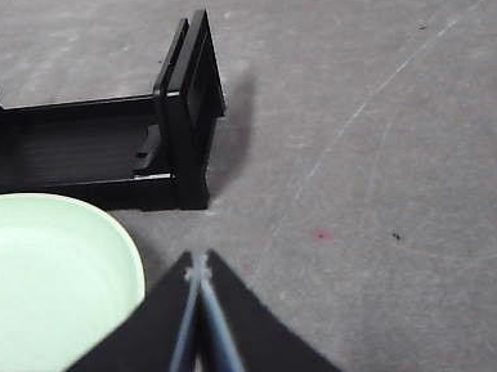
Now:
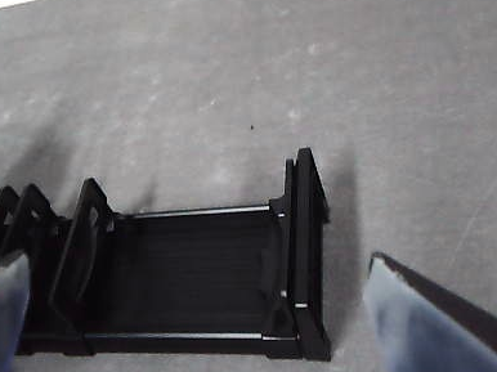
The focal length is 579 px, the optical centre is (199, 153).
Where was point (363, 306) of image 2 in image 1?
[248, 168]
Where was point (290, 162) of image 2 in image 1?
[183, 19]
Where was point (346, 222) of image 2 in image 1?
[241, 113]
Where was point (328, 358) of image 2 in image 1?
[205, 207]
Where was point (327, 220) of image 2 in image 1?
[222, 114]
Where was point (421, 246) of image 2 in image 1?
[312, 125]
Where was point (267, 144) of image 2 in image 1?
hidden
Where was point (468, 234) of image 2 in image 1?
[358, 114]
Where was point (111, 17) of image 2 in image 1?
[40, 5]
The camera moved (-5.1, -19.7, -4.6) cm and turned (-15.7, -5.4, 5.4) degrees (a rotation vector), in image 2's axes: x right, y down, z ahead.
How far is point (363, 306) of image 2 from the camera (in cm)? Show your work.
Same point in image 1: (248, 168)
Lens distortion: small
With the camera's turn undone = (248, 168) rotated by (15.7, 5.4, -5.4) degrees = (300, -2)
Disparity in y = -2 - 306 = -308 px
Pixels from centre = -2 - 153 = -155 px
Depth = (focal length * move down - pixels from centre * move ahead) / disparity = (579 * (-19.7) - (-155) * (-4.6)) / (-308) = (-11406.3 - 713) / (-308) = -12119.3 / (-308) = 39.3 cm
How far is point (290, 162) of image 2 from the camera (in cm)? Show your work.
Same point in image 1: (183, 19)
Lens distortion: small
With the camera's turn undone = (183, 19) rotated by (15.7, 5.4, -5.4) degrees = (217, -165)
Disparity in y = -165 - 162 = -327 px
Pixels from centre = -165 - 153 = -318 px
Depth = (focal length * move down - pixels from centre * move ahead) / disparity = (579 * (-19.7) - (-318) * (-4.6)) / (-327) = (-11406.3 - 1462.8) / (-327) = -12869.1 / (-327) = 39.4 cm
